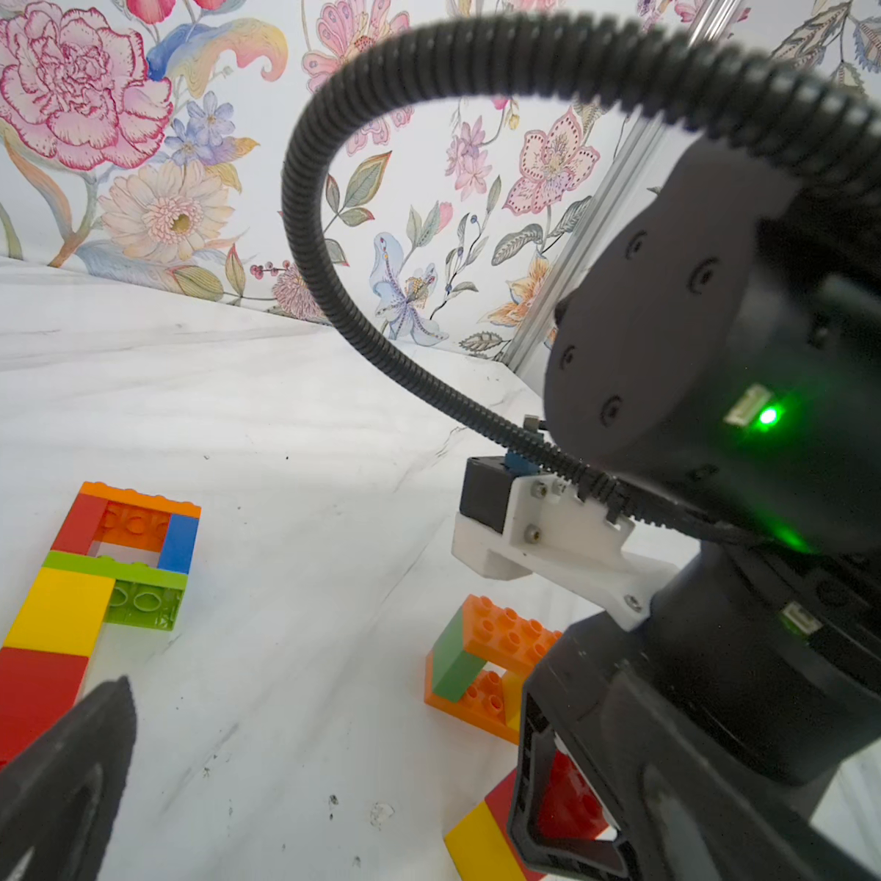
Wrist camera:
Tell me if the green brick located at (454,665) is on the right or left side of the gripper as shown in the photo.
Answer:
right
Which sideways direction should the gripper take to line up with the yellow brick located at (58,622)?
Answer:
left
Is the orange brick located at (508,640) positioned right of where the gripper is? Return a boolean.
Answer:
true
